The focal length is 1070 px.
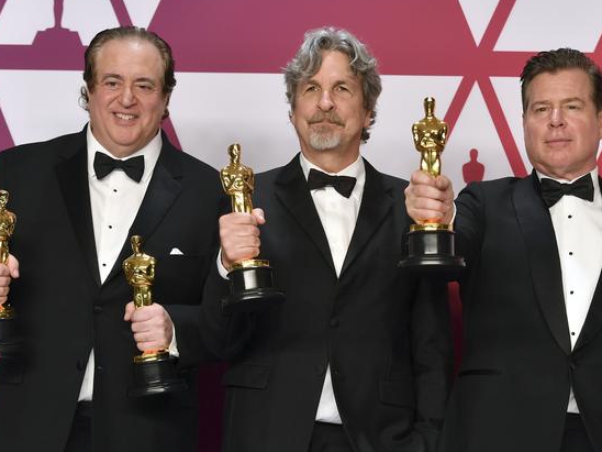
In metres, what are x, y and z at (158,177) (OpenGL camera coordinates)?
(-0.47, 0.16, -3.51)

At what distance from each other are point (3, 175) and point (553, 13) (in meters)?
2.26

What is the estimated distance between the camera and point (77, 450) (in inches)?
130

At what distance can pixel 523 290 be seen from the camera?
322 centimetres

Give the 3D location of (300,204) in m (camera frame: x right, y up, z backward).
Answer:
(0.00, 0.07, -3.34)

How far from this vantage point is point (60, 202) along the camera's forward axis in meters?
3.44

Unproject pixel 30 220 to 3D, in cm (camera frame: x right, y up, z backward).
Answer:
(-87, 2, -344)

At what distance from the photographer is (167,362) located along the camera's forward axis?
3.17m

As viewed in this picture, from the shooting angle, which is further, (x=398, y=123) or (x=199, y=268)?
(x=398, y=123)

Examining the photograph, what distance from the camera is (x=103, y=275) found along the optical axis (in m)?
3.38

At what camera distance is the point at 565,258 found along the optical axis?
10.7ft

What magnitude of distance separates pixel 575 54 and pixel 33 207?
180 centimetres

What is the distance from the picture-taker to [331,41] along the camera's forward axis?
3436 mm

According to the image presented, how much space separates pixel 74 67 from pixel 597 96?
2.15m

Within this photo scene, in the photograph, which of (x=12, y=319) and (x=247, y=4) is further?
(x=247, y=4)

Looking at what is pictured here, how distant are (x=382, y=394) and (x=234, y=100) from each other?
1.65 metres

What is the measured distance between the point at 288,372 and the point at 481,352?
0.59m

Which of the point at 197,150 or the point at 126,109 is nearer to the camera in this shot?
the point at 126,109

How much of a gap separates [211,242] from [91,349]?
0.51 m

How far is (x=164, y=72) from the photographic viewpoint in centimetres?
359

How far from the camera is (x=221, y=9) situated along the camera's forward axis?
14.4 feet
